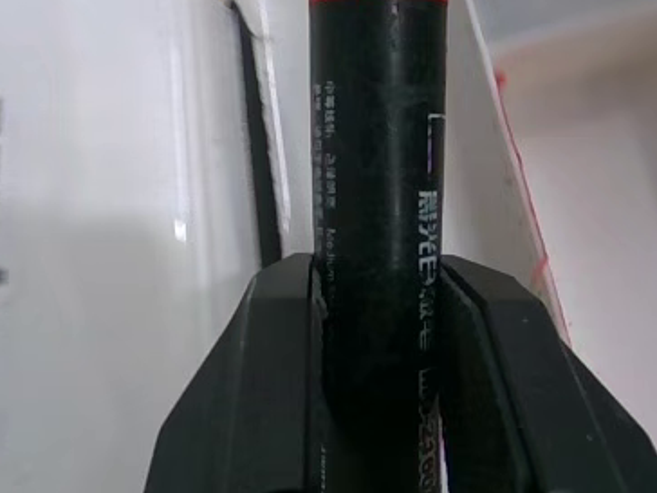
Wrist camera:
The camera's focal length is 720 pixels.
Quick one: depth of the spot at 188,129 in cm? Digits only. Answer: 13.4
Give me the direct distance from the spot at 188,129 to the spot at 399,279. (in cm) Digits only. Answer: 6.3
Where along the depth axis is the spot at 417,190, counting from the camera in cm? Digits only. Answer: 8.9
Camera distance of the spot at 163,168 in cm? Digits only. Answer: 12.9
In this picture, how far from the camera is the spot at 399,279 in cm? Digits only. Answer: 8.9
